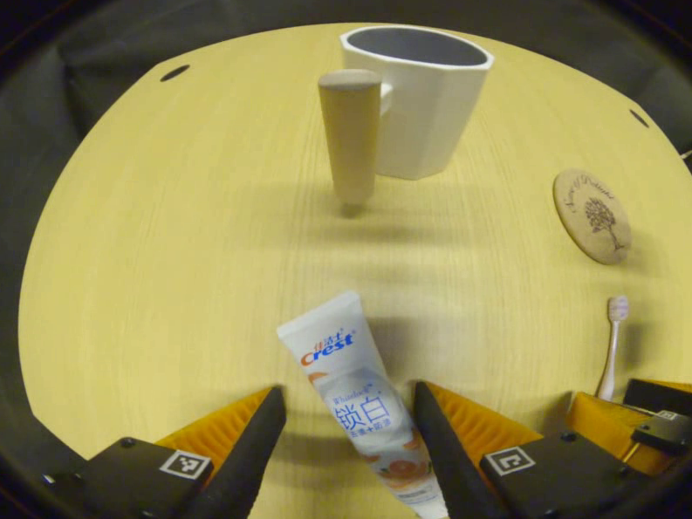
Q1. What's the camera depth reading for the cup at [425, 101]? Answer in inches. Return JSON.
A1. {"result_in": 4.4}

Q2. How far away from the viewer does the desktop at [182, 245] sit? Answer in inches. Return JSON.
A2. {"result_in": 6.8}

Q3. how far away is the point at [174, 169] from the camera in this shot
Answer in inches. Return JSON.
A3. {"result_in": 7.9}

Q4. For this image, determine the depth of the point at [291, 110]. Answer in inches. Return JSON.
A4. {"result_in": 8.5}

